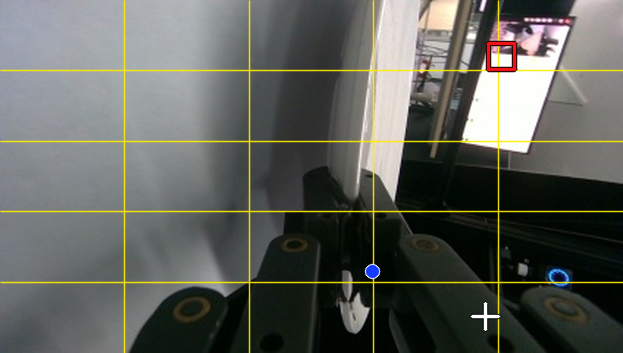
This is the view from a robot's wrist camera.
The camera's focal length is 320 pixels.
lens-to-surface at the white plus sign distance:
0.05 meters
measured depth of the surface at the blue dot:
0.08 meters
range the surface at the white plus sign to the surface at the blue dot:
0.03 meters
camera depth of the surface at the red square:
1.58 meters
